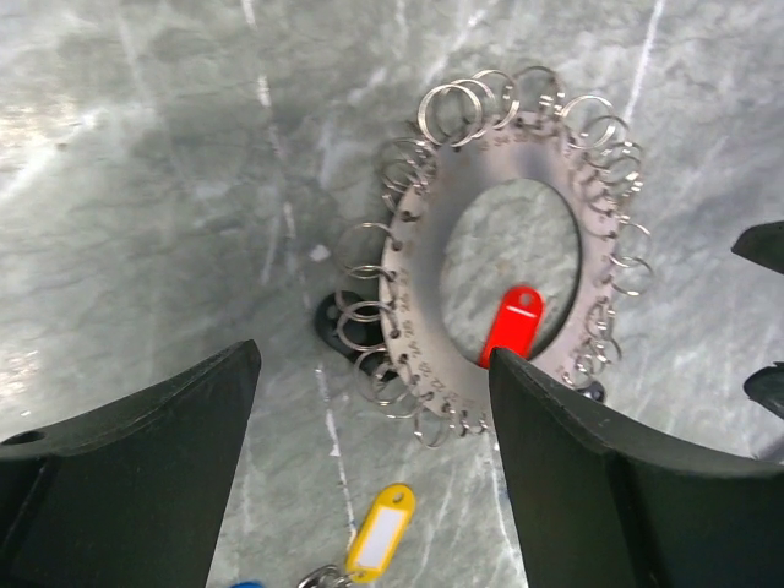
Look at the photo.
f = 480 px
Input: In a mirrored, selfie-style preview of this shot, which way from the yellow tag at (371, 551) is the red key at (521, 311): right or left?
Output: Left.
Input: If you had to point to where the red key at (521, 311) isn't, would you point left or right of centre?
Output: Left.
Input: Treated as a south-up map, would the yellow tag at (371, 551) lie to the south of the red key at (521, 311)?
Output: No.
